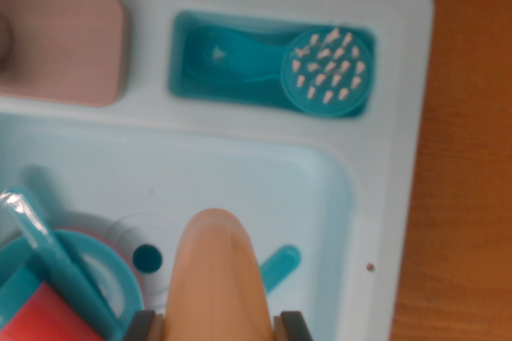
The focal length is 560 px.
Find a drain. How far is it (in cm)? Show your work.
Pixel: (147, 260)
Endpoints: (132, 258), (162, 258)
Apparent span = 162 - 132 = 30 px
Physical span ≈ 1.7 cm
Distance from the camera = focal length · physical span / apparent span = 560 · 1.7 / 30 = 31.7 cm
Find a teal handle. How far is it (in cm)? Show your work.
Pixel: (281, 265)
Endpoints: (270, 258), (287, 276)
Apparent span = √((287 - 270)² + (276 - 258)²) = 25 px
Physical span ≈ 1.4 cm
Distance from the camera = focal length · physical span / apparent span = 560 · 1.4 / 25 = 31.4 cm
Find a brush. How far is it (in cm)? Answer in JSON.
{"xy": [327, 68], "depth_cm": 24.7}
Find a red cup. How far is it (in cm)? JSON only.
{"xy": [45, 322], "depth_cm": 29.8}
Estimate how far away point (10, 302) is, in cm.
29.3
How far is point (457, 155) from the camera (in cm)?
35.8
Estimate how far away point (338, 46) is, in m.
0.252
